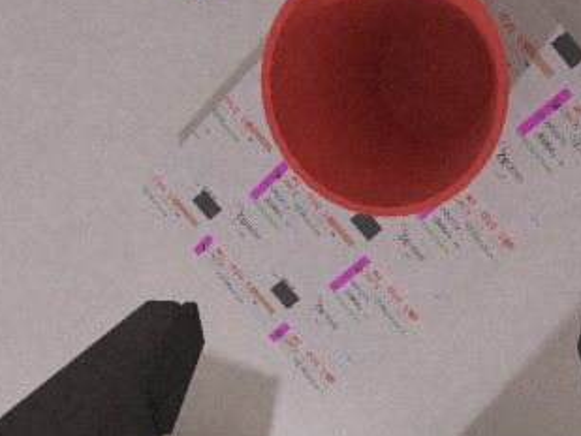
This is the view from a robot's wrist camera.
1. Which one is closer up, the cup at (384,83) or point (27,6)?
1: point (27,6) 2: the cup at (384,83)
2: the cup at (384,83)
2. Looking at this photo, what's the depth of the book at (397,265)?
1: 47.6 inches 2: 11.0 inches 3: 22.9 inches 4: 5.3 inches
2: 11.0 inches
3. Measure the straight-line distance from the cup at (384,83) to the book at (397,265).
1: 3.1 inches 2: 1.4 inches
1: 3.1 inches
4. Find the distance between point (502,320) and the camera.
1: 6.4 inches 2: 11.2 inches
2: 11.2 inches
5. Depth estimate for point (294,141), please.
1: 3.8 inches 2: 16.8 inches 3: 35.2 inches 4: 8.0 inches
4: 8.0 inches
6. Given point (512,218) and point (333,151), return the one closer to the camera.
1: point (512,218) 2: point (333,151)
2: point (333,151)
